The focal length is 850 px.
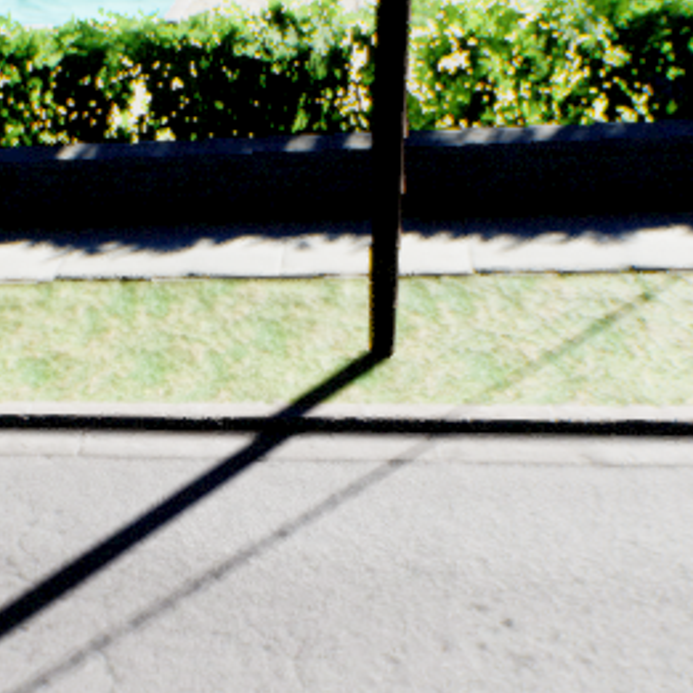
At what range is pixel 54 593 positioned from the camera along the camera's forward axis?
5045 millimetres

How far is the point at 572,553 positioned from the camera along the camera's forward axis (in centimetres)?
542

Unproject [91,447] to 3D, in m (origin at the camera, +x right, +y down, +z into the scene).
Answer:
(-1.97, 0.79, 6.25)

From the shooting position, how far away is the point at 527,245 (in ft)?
28.0

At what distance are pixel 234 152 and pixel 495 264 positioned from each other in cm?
284

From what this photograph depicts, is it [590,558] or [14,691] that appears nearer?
[14,691]

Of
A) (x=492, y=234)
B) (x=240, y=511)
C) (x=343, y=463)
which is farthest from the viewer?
(x=492, y=234)

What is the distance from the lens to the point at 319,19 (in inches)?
354

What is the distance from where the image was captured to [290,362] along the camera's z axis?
22.9 feet

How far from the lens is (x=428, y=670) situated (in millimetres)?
4659

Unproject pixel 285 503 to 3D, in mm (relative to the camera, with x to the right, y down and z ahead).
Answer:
(-442, 1103, 5766)

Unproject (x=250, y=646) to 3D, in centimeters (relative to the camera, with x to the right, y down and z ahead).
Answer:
(-57, 177, 475)

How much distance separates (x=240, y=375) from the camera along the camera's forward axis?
682 cm

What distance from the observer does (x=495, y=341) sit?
7.20 m

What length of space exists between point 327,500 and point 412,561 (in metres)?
0.77

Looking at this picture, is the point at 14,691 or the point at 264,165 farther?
the point at 264,165

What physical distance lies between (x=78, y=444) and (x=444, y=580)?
2945 mm

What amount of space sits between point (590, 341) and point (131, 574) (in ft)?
13.5

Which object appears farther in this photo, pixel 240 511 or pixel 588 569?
pixel 240 511

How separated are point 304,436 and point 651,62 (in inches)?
216

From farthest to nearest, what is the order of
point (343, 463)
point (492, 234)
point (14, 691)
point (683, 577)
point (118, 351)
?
point (492, 234)
point (118, 351)
point (343, 463)
point (683, 577)
point (14, 691)

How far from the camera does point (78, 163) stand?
8.92 metres

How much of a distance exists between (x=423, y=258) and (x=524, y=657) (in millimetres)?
4428
